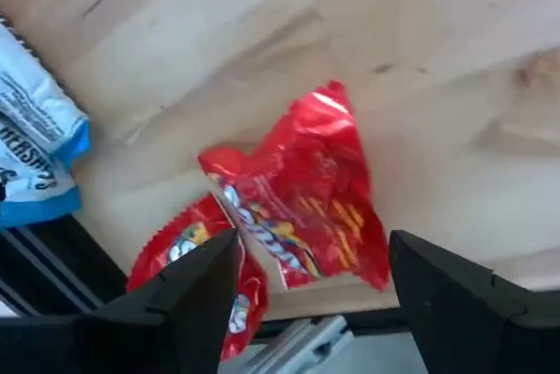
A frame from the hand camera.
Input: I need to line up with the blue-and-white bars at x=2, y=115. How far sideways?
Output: left: 0.117 meters
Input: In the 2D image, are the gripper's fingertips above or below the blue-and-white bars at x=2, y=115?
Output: below
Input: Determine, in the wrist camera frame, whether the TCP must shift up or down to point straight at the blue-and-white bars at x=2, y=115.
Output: up
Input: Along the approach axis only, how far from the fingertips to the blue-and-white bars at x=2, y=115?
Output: 0.035 meters
